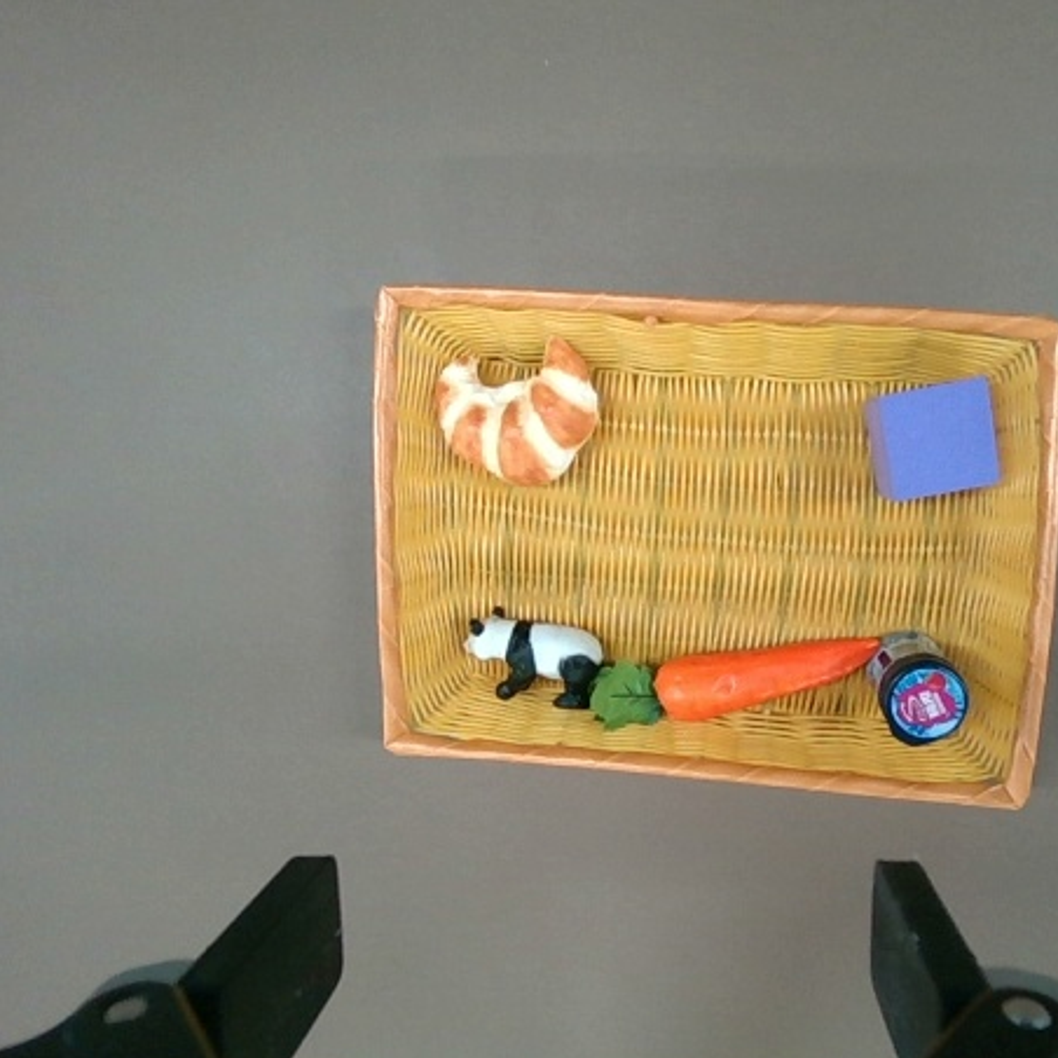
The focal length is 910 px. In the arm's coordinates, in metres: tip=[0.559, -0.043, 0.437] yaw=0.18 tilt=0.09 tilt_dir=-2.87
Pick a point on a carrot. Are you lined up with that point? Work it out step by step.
Carrot: pixel (710, 684)
Spot straight below the gripper: (709, 602)
Error right in the picture ≈ 0.001 m
Error up in the picture ≈ -0.048 m
Picture right, in the arm's axes = (cos(yaw), sin(yaw)) = (cos(0.18), sin(0.18)) = (0.984, 0.179)
Picture up, in the arm's axes = (-sin(yaw), cos(yaw)) = (-0.179, 0.984)
Move = error right × picture right + error up × picture up = 0.001 × (0.984, 0.179) + (-0.048) × (-0.179, 0.984) = (0.010, -0.047) m
Target = tip + move = (0.559, -0.043) + (0.010, -0.047) = (0.569, -0.090) m
Length of the move = √(0.010² + (-0.047)²) = 0.048 m
Lined up (within 0.02 m)? 0.048 ≥ 0.02, so no
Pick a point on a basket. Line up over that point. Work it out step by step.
Basket: pixel (719, 520)
Spot straight below the gripper: (709, 602)
Error right in the picture ≈ 0.007 m
Error up in the picture ≈ 0.054 m
Picture right, in the arm's axes = (cos(yaw), sin(yaw)) = (cos(0.18), sin(0.18)) = (0.984, 0.179)
Picture up, in the arm's axes = (-sin(yaw), cos(yaw)) = (-0.179, 0.984)
Move = error right × picture right + error up × picture up = 0.007 × (0.984, 0.179) + 0.054 × (-0.179, 0.984) = (-0.003, 0.054) m
Target = tip + move = (0.559, -0.043) + (-0.003, 0.054) = (0.556, 0.011) m
Length of the move = √((-0.003)² + 0.054²) = 0.054 m
Lined up before the move (within 0.02 m)? 0.054 ≥ 0.02, so no
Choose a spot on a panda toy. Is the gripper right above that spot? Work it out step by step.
Panda toy: pixel (565, 654)
Spot straight below the gripper: (709, 602)
Error right in the picture ≈ -0.091 m
Error up in the picture ≈ -0.029 m
Picture right, in the arm's axes = (cos(yaw), sin(yaw)) = (cos(0.18), sin(0.18)) = (0.984, 0.179)
Picture up, in the arm's axes = (-sin(yaw), cos(yaw)) = (-0.179, 0.984)
Move = error right × picture right + error up × picture up = -0.091 × (0.984, 0.179) + (-0.029) × (-0.179, 0.984) = (-0.084, -0.045) m
Target = tip + move = (0.559, -0.043) + (-0.084, -0.045) = (0.475, -0.088) m
Length of the move = √((-0.084)² + (-0.045)²) = 0.095 m
Lined up (within 0.02 m)? 0.095 ≥ 0.02, so no
